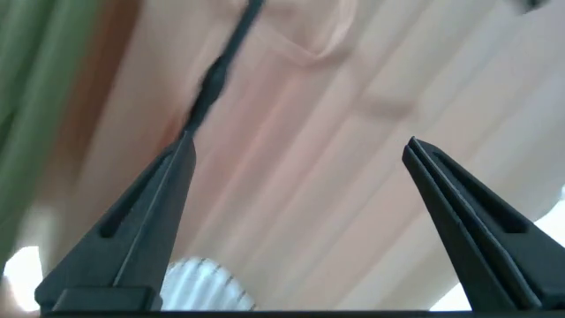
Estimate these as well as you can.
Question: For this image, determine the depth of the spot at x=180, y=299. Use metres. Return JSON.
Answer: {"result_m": 0.575}

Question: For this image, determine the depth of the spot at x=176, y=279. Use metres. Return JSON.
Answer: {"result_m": 0.582}

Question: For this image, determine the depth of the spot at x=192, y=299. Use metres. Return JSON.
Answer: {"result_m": 0.575}

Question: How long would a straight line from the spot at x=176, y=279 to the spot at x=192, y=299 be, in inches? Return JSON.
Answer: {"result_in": 2.0}

